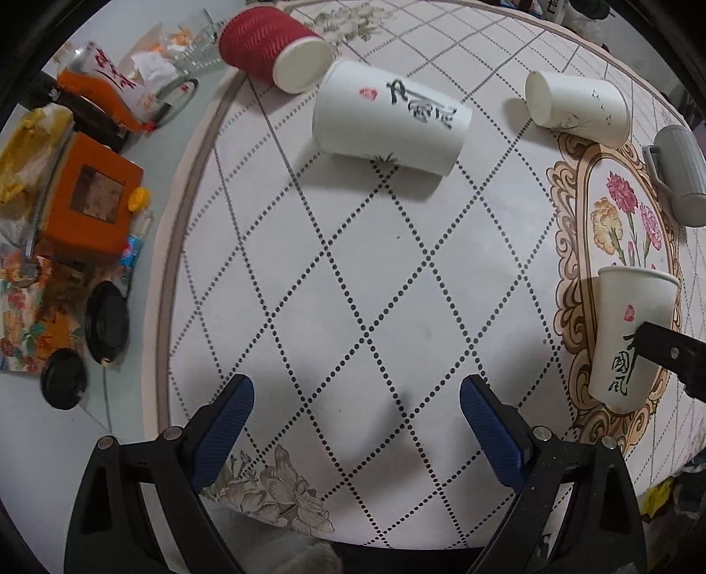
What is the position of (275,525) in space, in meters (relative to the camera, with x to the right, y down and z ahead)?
(-0.068, 0.194, 0.165)

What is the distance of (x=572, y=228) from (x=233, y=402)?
241mm

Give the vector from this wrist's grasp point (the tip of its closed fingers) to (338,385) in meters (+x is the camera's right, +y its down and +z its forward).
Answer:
(-0.010, 0.021, 0.039)

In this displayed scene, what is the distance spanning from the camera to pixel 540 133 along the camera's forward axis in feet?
0.532

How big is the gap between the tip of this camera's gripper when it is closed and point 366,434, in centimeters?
6.4

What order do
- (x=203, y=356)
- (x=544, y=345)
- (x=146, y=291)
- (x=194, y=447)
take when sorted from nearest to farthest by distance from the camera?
(x=194, y=447), (x=544, y=345), (x=203, y=356), (x=146, y=291)

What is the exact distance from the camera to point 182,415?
0.186m

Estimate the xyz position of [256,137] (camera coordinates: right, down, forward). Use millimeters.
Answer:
(-88, -145, 199)

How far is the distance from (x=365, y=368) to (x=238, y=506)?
17.6 centimetres

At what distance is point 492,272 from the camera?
16.2 centimetres

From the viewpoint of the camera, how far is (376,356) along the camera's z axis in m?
0.168

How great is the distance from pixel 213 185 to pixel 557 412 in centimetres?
33.3

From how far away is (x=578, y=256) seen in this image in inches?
5.95

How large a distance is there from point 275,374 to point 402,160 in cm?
16.3

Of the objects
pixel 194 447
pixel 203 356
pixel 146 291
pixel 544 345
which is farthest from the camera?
pixel 146 291

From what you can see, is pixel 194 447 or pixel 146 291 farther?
pixel 146 291

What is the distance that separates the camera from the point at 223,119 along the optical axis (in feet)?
0.687

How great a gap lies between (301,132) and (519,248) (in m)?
0.192

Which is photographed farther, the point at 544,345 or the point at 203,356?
the point at 203,356

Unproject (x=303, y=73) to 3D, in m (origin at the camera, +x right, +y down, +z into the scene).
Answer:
(-0.046, -0.200, 0.175)

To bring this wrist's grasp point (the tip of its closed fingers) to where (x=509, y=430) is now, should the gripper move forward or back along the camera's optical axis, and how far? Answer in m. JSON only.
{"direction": "back", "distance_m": 0.061}

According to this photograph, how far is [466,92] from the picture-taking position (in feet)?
0.575

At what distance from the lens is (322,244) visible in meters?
0.180

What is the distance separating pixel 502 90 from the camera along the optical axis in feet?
0.559

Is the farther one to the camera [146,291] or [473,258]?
[146,291]

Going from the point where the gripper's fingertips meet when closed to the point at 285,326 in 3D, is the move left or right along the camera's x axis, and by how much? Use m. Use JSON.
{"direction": "left", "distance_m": 0.046}

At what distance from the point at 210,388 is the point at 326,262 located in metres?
0.134
